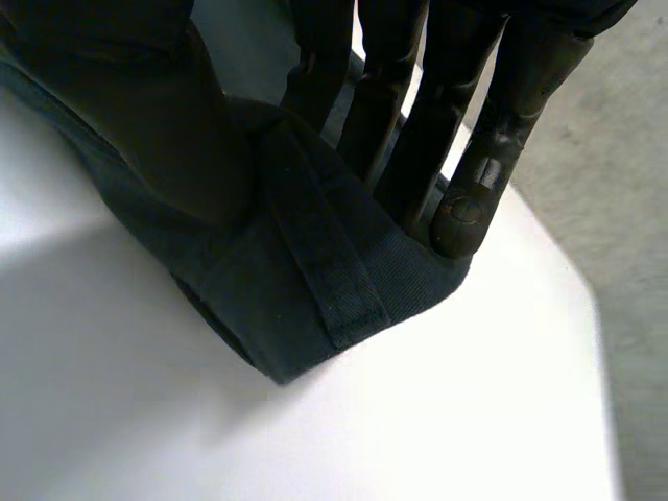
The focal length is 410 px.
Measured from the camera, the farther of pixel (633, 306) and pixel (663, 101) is pixel (633, 306).
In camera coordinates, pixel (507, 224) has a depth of 59.1 centimetres.
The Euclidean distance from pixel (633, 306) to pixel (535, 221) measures 20.9 centimetres.
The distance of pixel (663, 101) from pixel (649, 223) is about 17.4 centimetres.
